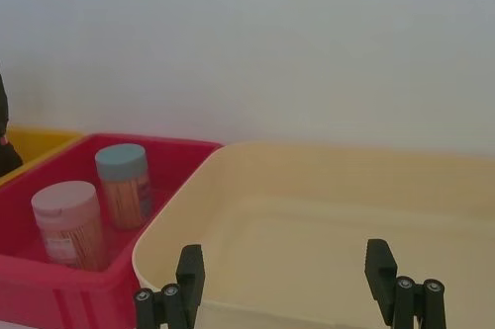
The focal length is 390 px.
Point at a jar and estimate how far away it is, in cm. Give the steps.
Position in the image: (122, 163)
Opposite edges: (118, 144), (133, 228)
Span in pixels = √((133 - 118)² + (228 - 144)²) = 85 px
Real span ≈ 9.0 cm
Depth = focal length · real span / span in pixels = 390 · 9.0 / 85 = 41.3 cm
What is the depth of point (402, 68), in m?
0.402
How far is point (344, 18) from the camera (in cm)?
39.4
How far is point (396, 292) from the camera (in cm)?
14.4
